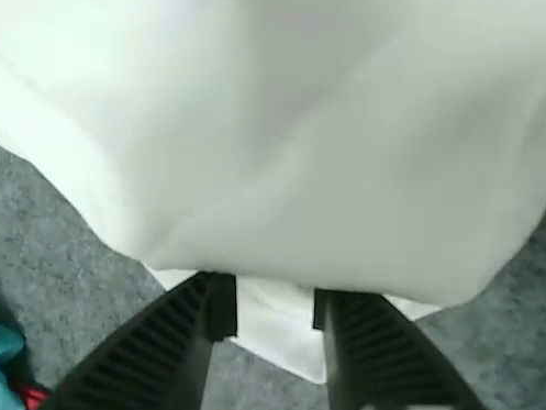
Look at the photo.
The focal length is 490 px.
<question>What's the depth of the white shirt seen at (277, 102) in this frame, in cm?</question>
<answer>The white shirt seen at (277, 102) sits about 12 cm away.</answer>
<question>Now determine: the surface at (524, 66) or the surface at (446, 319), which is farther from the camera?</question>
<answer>The surface at (446, 319) is the farther one.</answer>
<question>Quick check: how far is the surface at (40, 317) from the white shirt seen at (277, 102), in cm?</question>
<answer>~12 cm</answer>
